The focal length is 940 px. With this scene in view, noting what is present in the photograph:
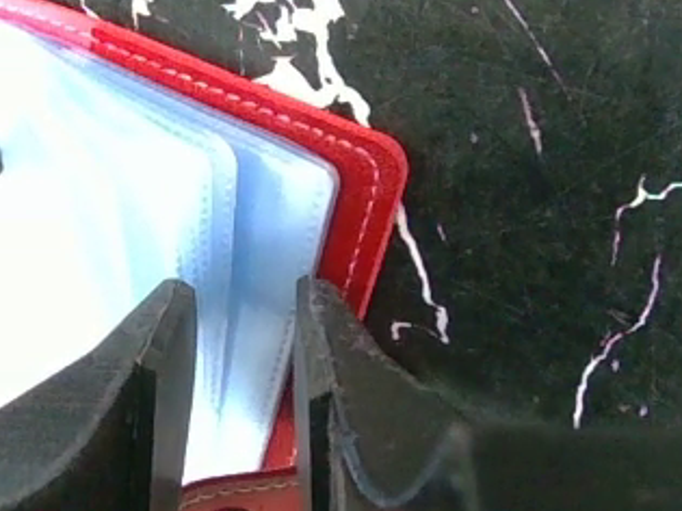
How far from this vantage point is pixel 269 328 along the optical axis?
0.536 feet

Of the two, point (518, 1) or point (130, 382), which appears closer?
point (130, 382)

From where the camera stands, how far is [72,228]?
170 mm

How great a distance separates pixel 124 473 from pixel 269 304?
0.065 meters

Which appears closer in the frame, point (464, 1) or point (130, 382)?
point (130, 382)

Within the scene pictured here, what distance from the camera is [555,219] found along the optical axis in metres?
0.138

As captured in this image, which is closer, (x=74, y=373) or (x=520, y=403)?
(x=74, y=373)

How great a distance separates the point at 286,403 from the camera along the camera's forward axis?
0.173 m

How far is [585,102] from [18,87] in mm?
96

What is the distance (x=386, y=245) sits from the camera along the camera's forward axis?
0.495ft

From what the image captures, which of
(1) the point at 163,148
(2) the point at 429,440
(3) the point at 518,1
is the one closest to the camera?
(2) the point at 429,440

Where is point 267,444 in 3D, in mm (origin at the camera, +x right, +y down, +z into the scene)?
(-14, 35, 176)

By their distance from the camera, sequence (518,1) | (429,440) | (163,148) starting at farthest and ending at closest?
(163,148) > (518,1) > (429,440)

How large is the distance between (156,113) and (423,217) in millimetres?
46

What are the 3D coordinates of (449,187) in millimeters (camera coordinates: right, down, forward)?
(16, -10, 142)

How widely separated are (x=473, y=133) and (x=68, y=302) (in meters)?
0.088

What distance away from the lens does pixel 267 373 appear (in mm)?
168

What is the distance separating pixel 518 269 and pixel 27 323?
0.101m

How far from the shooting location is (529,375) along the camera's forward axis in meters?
0.153

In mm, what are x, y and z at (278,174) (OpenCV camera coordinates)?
(-10, -13, 148)

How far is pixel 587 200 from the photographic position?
134mm

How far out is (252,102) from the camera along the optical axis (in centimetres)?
14.7
